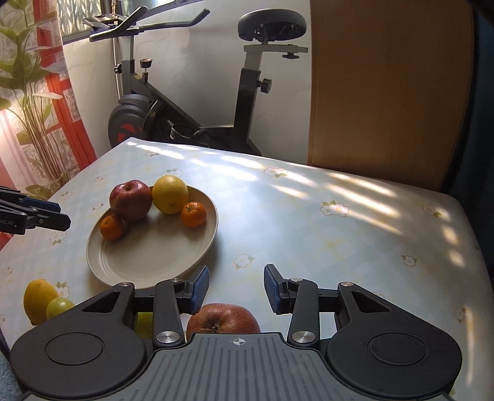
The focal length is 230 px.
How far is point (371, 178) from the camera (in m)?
0.389
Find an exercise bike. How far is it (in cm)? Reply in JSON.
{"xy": [144, 113], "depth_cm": 91.1}
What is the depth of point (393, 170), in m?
0.387
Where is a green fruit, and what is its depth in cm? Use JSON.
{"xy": [57, 305], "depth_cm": 19.2}
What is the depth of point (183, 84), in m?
1.065
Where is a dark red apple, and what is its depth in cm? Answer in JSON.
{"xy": [131, 199], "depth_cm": 30.4}
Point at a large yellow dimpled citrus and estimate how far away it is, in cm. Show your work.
Location: (170, 191)
Edge pixels: (158, 209), (181, 179)
Apparent size = sqrt((181 - 158)^2 + (209 - 179)^2) = 38 px
Real size ≈ 5.5 cm
Depth = focal length * real size / apparent size = 230 * 5.5 / 38 = 33.3 cm
